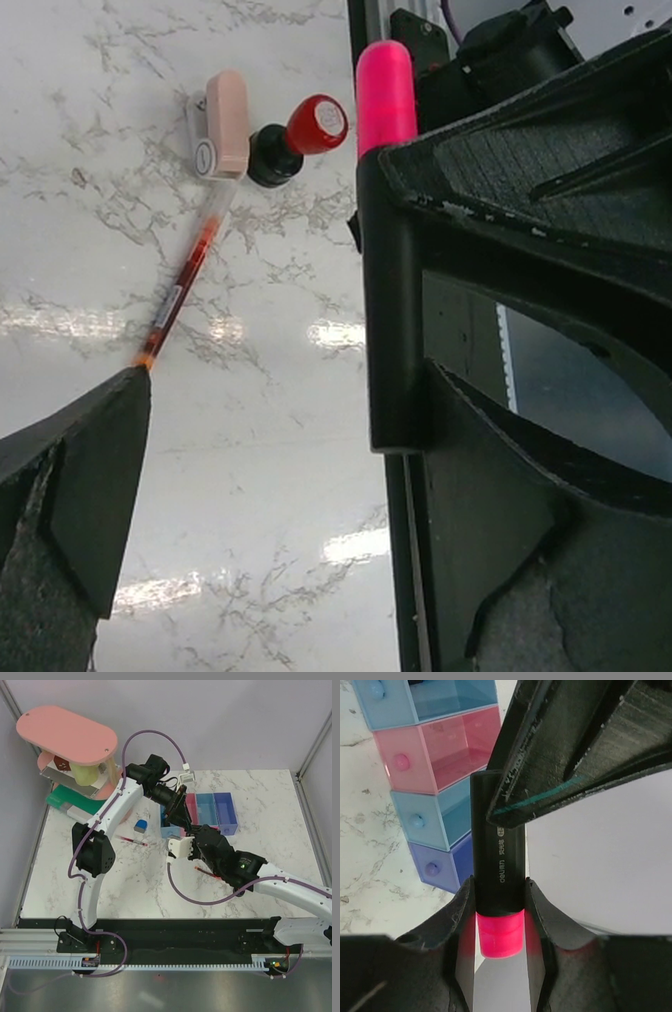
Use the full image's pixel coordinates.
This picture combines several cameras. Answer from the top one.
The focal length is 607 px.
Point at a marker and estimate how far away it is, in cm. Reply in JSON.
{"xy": [387, 87], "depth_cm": 15.4}
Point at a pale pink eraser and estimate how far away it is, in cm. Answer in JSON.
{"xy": [228, 120], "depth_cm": 38.2}
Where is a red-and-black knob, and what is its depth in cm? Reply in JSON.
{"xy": [298, 138], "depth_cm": 39.0}
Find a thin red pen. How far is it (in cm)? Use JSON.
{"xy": [183, 284], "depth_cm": 37.3}
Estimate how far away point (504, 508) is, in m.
0.089
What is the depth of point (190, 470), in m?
0.361
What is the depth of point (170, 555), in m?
0.344
